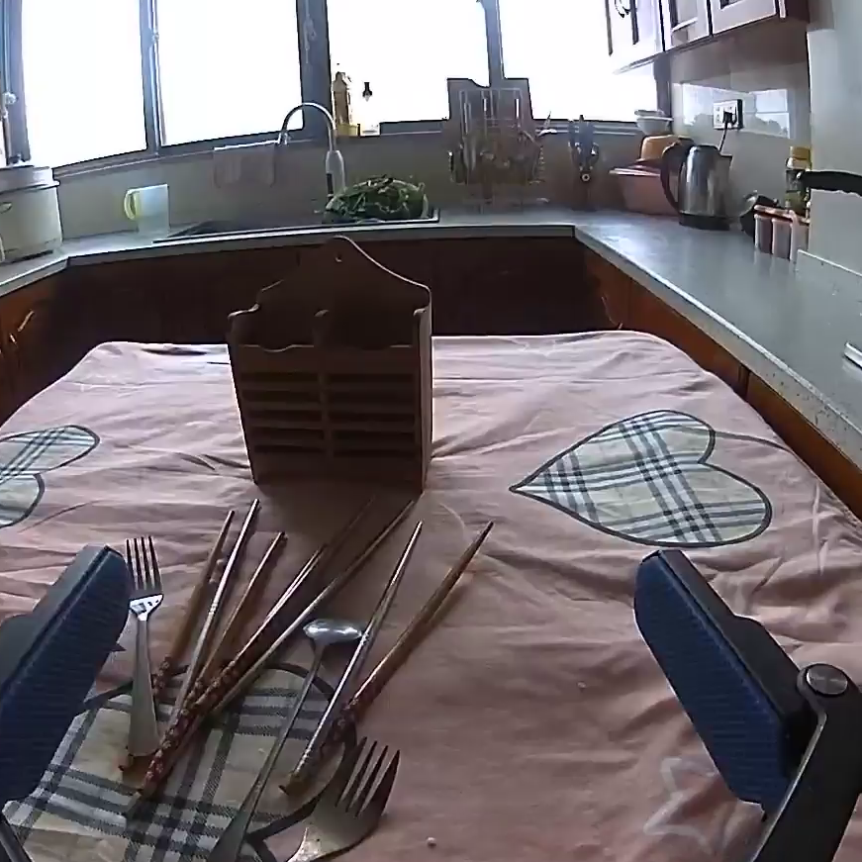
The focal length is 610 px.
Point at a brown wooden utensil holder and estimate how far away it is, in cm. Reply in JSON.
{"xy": [329, 353], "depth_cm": 43.5}
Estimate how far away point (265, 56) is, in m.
2.059
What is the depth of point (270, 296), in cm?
49.1
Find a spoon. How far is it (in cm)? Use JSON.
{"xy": [324, 635], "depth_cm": 31.2}
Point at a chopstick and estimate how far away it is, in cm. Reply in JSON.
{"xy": [302, 774], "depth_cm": 22.4}
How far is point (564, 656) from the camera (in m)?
0.279
